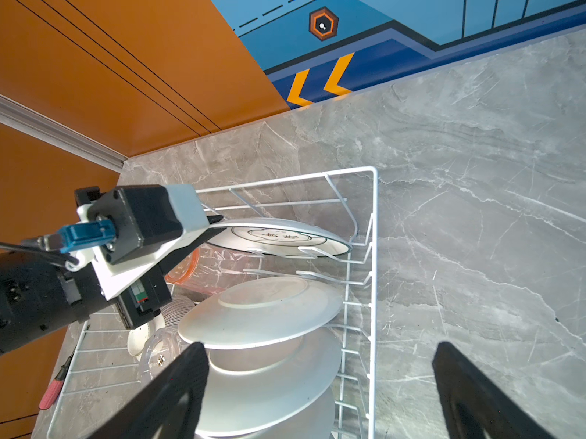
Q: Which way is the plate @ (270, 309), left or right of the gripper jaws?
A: Left.
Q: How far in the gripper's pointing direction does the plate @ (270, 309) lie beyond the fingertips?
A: Approx. 111 millimetres.
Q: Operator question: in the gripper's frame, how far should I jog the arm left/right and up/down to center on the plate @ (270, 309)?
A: Left 49 millimetres; down 96 millimetres.
